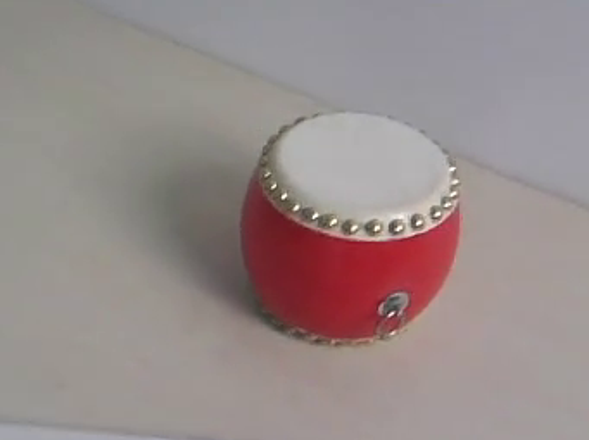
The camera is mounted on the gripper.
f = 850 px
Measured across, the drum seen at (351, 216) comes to 12.9 cm.
